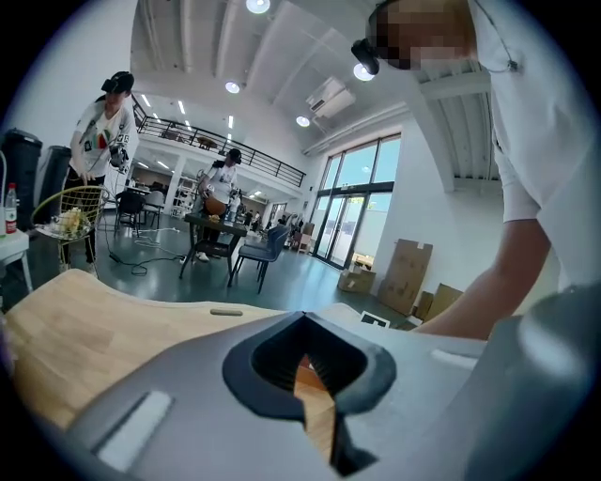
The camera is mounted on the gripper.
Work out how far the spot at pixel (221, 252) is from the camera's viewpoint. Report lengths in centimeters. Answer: 141.1 centimeters
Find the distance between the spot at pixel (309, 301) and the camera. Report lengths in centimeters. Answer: 172.4 centimeters
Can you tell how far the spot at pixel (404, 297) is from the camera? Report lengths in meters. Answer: 2.032 meters
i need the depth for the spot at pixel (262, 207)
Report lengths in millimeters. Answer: 7686 millimeters
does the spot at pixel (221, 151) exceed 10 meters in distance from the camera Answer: no
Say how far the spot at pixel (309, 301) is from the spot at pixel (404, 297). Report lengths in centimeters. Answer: 168.7 centimeters
